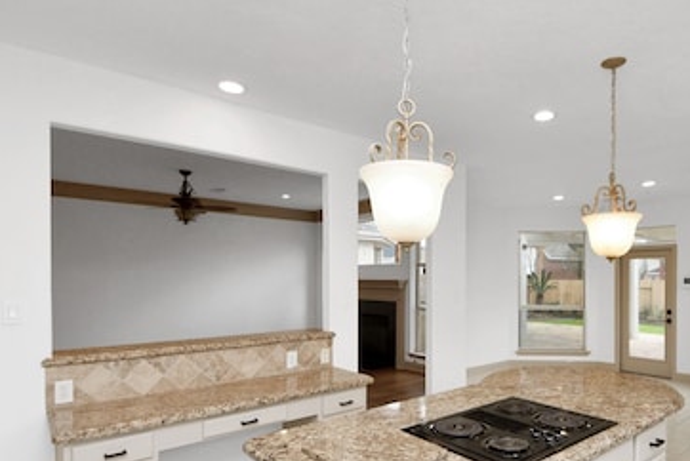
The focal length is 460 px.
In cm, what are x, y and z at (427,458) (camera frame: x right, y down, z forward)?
(28, 74, 141)

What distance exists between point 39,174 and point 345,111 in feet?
5.74

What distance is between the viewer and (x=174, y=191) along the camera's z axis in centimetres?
699

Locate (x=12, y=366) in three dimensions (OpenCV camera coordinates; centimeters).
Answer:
(-160, 70, 258)

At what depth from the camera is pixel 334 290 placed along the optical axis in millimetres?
3557

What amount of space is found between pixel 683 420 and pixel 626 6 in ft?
14.4

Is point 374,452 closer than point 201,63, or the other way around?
point 374,452

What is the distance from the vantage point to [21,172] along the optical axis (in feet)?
8.77

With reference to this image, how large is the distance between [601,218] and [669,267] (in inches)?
192

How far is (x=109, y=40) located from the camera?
2.56 metres

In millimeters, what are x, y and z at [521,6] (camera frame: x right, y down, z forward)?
(750, -920, 1885)

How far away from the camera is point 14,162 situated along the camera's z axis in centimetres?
266

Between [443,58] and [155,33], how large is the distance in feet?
4.52

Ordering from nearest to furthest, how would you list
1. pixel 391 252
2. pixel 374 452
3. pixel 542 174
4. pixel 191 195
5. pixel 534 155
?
pixel 374 452 < pixel 534 155 < pixel 542 174 < pixel 191 195 < pixel 391 252

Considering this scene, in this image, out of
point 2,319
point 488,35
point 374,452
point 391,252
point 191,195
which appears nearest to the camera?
point 374,452

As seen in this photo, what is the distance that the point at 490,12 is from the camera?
6.39 feet

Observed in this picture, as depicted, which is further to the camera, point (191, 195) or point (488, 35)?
point (191, 195)

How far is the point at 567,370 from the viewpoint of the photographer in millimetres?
2646

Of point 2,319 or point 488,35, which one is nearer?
point 488,35

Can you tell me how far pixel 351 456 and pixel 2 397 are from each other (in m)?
2.00

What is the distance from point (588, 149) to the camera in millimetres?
3823

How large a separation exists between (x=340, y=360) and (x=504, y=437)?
2122mm

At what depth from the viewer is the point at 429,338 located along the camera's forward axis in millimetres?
4160
